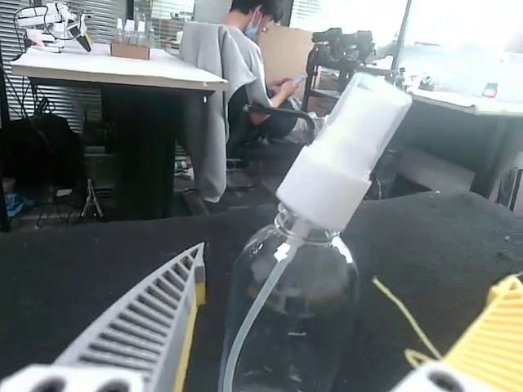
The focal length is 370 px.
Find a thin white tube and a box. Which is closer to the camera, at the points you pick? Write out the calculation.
Thin white tube: pixel (300, 228), depth: about 12.1 cm
Box: pixel (118, 49), depth: about 173.5 cm
Compare the depths: 12.1 < 173.5
Closer to the camera: thin white tube
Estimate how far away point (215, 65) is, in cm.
165.0
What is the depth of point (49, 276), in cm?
23.9
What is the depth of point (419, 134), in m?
1.999
